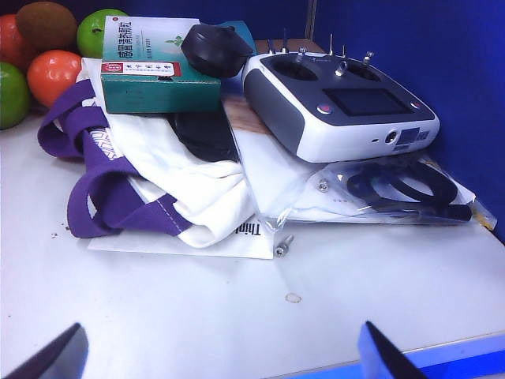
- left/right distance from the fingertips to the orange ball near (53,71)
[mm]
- 240 mm to the left
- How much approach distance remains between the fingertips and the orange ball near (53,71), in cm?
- Approx. 36.8 cm
